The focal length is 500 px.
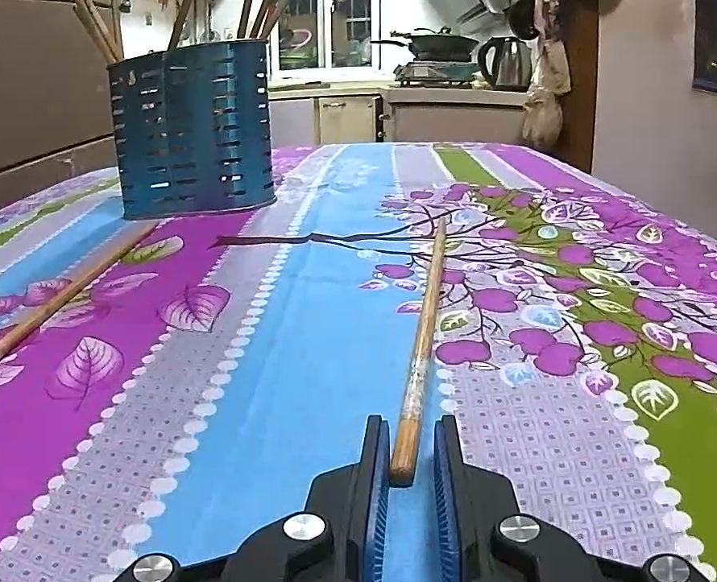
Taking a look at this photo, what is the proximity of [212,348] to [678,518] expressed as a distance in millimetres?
168

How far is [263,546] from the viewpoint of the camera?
70mm

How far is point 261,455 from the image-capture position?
0.431 ft

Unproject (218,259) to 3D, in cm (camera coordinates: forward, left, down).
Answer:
(28.5, 8.3, -1.9)

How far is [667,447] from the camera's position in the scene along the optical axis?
0.382ft

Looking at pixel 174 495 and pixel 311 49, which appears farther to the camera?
pixel 311 49

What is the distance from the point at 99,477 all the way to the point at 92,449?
0.048ft

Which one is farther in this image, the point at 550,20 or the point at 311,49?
the point at 311,49

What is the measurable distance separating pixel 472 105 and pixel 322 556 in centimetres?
161.2

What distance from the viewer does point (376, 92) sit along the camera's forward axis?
277.2 cm

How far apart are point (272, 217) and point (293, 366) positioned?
20.9cm

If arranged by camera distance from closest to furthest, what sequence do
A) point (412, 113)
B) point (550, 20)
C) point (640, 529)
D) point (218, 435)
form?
point (640, 529) < point (218, 435) < point (550, 20) < point (412, 113)

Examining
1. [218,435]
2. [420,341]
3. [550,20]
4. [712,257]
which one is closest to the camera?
[218,435]

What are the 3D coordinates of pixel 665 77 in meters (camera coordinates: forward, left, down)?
(1.177, -0.901, -0.654)

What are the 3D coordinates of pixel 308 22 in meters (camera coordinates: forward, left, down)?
(3.175, 0.392, -1.914)

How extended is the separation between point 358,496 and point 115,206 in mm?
453

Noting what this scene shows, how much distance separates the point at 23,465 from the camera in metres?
0.12

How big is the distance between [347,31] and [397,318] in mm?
3552

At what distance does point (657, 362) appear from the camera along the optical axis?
15.6 centimetres

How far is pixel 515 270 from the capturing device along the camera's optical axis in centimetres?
23.9

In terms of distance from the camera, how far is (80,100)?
968mm

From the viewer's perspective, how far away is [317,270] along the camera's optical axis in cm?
25.9

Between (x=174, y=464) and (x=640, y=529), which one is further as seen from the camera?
(x=174, y=464)
